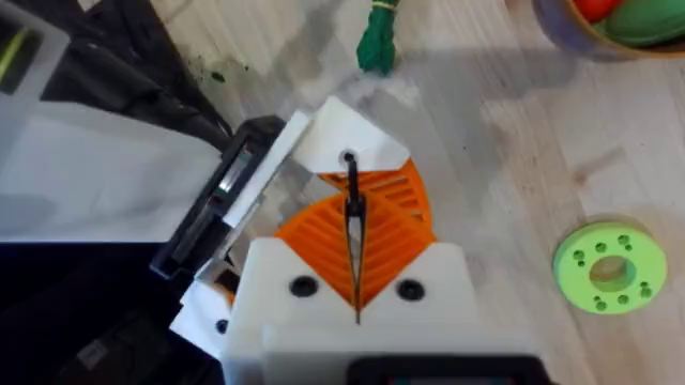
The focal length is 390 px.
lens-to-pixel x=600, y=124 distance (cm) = 33.8
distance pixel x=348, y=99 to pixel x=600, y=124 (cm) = 22.2
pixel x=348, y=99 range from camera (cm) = 37.0
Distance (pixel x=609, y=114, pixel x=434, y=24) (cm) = 16.9
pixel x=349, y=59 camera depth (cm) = 35.9
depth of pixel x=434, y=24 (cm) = 33.9
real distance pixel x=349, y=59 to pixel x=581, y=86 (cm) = 20.1
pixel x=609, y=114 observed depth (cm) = 33.5
